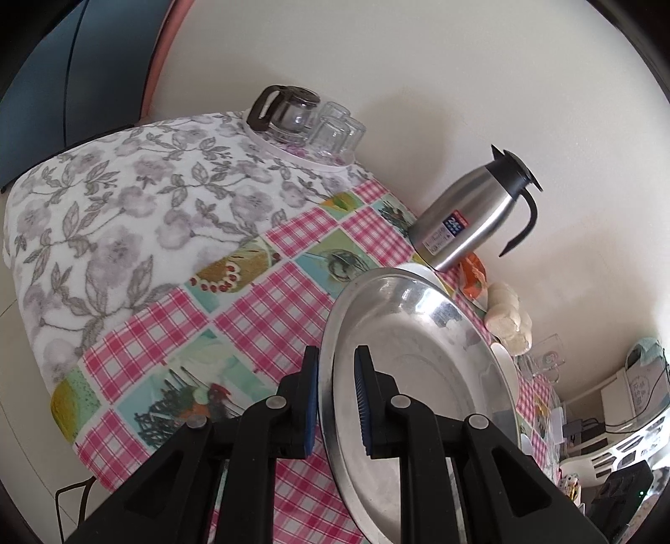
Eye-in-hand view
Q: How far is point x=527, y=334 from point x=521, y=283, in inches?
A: 6.9 in
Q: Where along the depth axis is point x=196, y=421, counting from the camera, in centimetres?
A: 6.4 cm
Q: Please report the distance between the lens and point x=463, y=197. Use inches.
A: 15.5 in
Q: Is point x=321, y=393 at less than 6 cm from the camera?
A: No
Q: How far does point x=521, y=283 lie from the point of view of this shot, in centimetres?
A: 54.5 cm
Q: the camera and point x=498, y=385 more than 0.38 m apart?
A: No
